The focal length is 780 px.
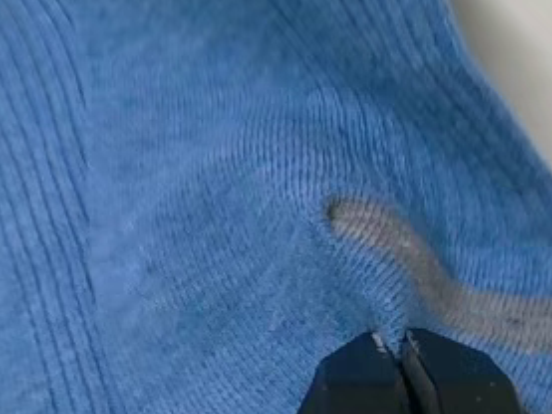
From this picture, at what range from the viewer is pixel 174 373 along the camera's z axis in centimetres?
11.0

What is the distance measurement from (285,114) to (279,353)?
3.8 cm

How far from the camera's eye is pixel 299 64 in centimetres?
12.3

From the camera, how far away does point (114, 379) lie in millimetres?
115

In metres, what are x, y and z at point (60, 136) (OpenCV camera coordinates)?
(-0.039, -0.012, 0.145)

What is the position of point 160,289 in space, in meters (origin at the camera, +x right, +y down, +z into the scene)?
(-0.017, 0.012, 0.117)

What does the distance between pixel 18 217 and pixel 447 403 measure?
94 millimetres

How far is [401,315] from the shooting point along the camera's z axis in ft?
0.32

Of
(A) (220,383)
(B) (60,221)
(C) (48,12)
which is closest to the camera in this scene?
(A) (220,383)

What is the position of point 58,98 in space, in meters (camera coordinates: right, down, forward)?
(-0.040, -0.020, 0.150)

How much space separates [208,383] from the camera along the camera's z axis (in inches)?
4.22

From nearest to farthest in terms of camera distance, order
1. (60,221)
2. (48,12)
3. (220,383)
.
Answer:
1. (220,383)
2. (60,221)
3. (48,12)

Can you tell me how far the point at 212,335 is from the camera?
0.361 feet

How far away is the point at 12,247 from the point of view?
0.451ft

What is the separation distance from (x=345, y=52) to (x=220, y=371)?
0.05 meters

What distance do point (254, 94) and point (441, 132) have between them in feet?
0.10

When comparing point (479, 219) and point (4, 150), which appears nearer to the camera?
point (479, 219)

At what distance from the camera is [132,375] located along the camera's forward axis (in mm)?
114

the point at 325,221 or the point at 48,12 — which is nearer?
the point at 325,221

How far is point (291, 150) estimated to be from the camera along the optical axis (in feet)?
0.38

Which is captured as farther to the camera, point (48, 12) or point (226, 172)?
point (48, 12)

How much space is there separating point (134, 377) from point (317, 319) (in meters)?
0.03

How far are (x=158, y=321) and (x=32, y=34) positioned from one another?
75 mm
